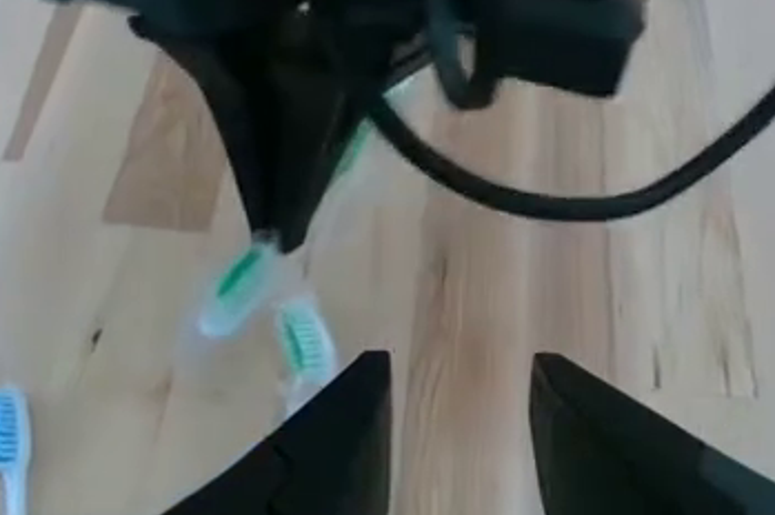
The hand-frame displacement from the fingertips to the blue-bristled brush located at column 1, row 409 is 14.6 centimeters left, 8.0 centimeters down and 11.7 centimeters forward.
